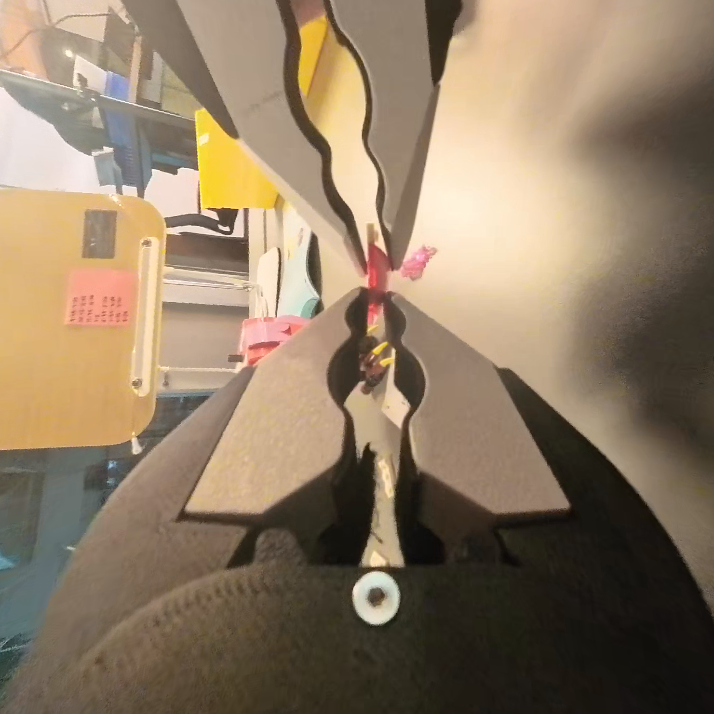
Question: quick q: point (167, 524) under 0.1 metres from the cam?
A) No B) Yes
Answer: B

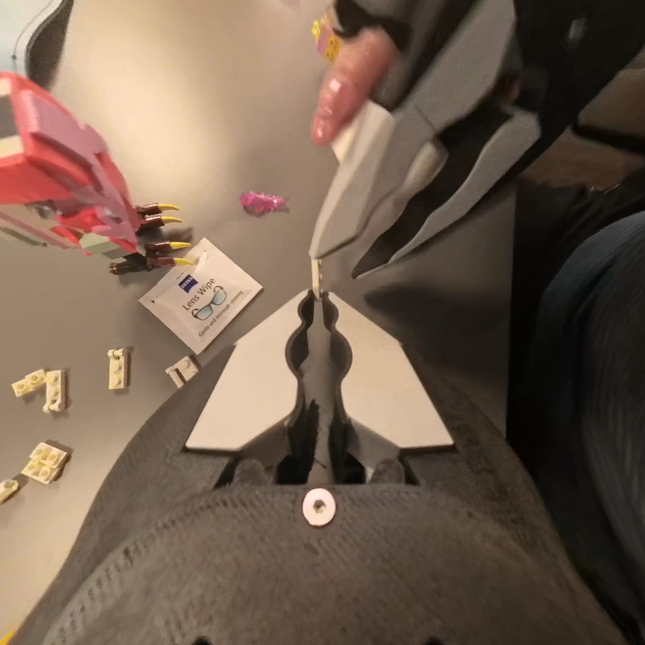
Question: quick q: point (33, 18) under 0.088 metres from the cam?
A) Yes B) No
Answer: B

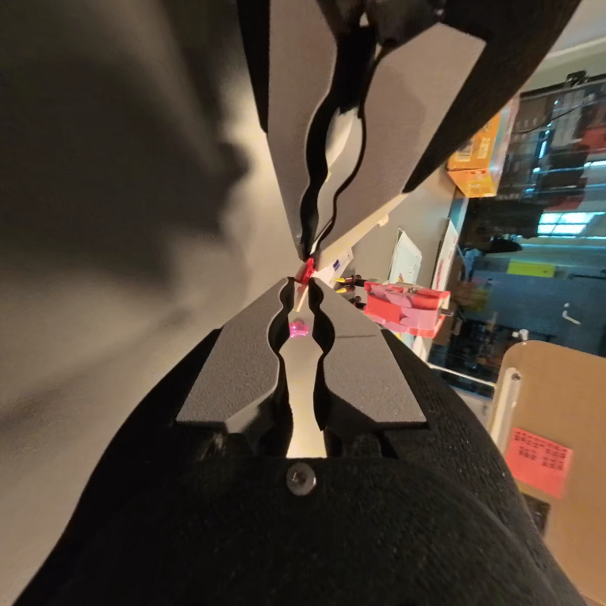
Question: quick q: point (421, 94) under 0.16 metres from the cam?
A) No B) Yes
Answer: B

